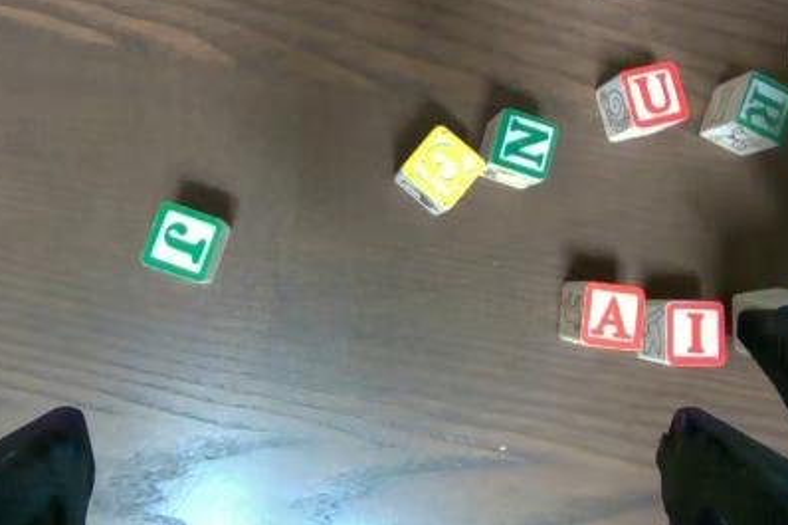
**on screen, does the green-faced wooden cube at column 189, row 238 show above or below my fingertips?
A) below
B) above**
B)

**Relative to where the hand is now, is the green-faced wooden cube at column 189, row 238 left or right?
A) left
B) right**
A)

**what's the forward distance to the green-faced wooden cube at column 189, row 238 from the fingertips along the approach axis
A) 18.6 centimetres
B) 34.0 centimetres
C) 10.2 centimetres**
A)

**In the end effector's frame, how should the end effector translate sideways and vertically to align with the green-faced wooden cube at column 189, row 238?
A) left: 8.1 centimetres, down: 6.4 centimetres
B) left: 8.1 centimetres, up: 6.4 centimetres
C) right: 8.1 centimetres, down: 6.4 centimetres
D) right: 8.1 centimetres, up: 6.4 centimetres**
A)

